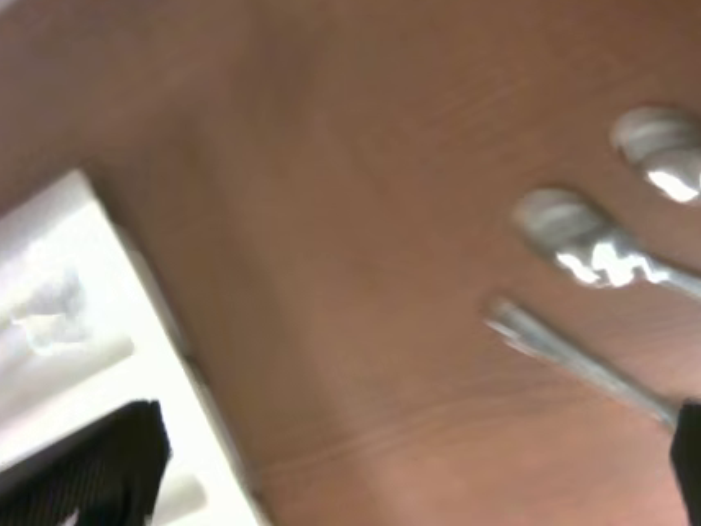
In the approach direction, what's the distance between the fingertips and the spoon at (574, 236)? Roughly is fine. 203 mm in the pointing direction.
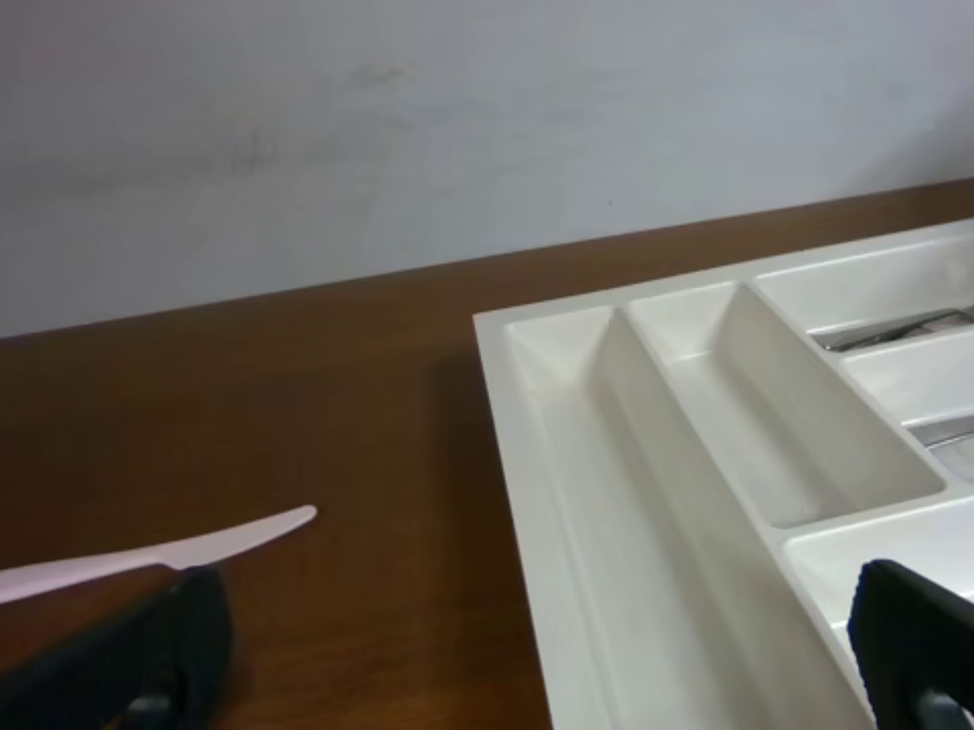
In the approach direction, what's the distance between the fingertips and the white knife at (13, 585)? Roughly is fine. 181 mm in the pointing direction.
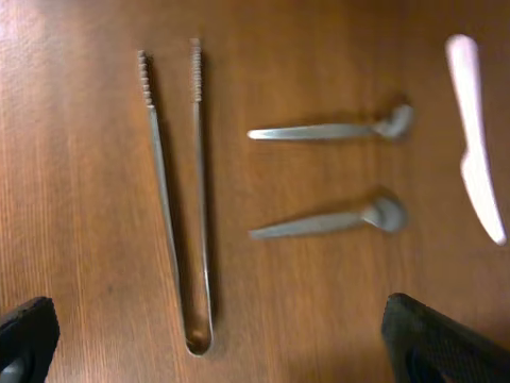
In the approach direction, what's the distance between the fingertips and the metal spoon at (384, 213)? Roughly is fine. 174 mm in the pointing direction.
